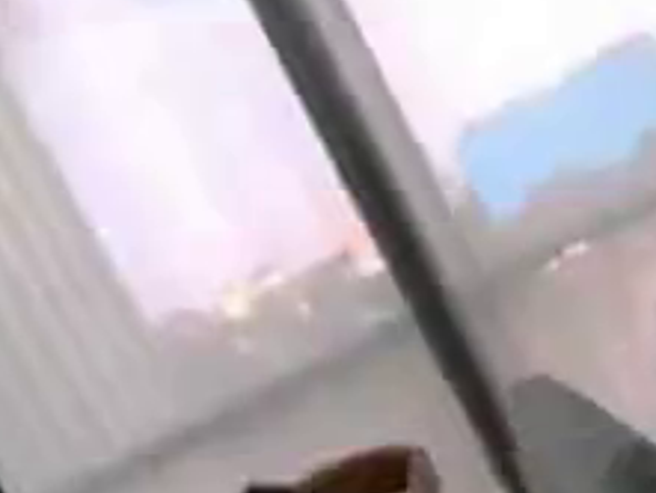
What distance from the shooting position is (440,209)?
1.78m

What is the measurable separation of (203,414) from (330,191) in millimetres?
520

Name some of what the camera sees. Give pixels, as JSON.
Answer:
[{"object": "grey cloth", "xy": [624, 491]}]

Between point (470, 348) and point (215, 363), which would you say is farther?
point (215, 363)

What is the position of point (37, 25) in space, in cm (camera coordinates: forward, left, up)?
(199.8, 51.5, 40.1)

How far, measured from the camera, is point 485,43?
170.8 cm

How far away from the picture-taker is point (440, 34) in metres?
1.73

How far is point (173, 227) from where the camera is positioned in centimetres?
197.3

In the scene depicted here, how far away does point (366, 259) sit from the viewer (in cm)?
185.7

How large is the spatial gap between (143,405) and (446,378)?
623 mm

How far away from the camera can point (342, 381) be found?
1906 mm

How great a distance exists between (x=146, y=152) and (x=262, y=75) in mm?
273

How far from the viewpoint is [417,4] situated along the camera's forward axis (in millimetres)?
1742

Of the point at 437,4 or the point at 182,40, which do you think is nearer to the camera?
the point at 437,4

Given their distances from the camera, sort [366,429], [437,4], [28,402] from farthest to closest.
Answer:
[28,402] > [366,429] > [437,4]

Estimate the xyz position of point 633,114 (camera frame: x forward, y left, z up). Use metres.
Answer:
(1.627, -0.519, 0.228)

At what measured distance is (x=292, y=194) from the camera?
1887mm

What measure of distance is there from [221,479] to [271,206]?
56.1 cm
